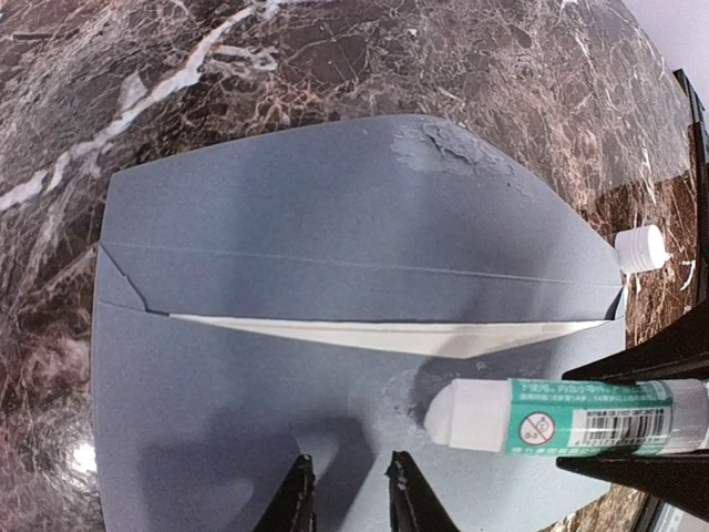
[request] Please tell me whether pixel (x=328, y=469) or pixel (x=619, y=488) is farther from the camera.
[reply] I'd go with pixel (x=619, y=488).
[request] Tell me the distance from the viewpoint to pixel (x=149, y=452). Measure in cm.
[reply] I'd estimate 8.1 cm.
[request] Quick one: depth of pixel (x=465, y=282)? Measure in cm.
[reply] 12.2 cm or so.
